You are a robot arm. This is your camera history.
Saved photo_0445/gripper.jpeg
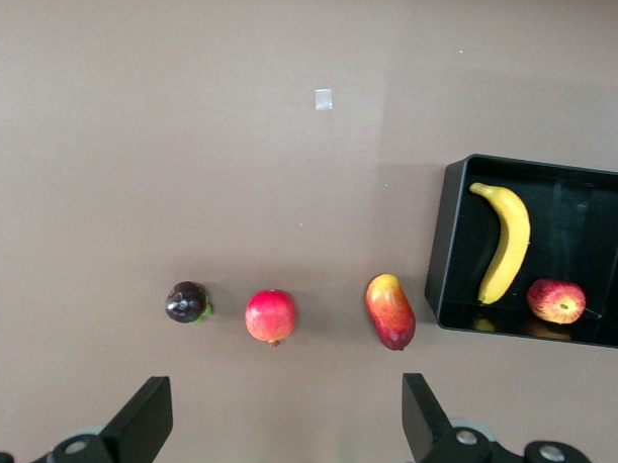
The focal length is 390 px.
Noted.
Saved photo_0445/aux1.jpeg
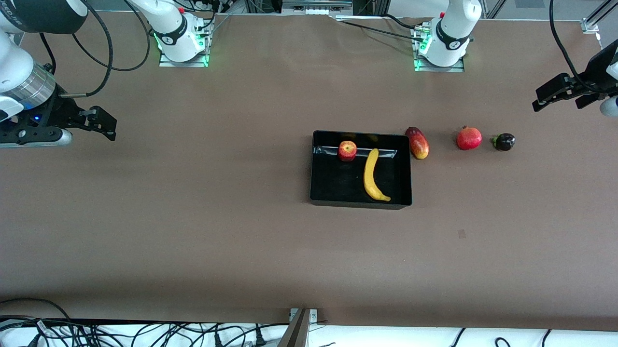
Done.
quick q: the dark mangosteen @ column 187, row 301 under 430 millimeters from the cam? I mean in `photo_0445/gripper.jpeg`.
no
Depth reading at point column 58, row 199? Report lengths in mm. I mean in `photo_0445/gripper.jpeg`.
614 millimeters or so.
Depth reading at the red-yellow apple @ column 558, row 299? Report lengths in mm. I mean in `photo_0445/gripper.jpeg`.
575 millimeters from the camera.
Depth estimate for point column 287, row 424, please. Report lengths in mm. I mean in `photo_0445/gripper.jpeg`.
Point column 287, row 424 sits about 677 millimeters away.
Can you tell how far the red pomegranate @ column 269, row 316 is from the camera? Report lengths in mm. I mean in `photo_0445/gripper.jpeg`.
574 millimeters, roughly.
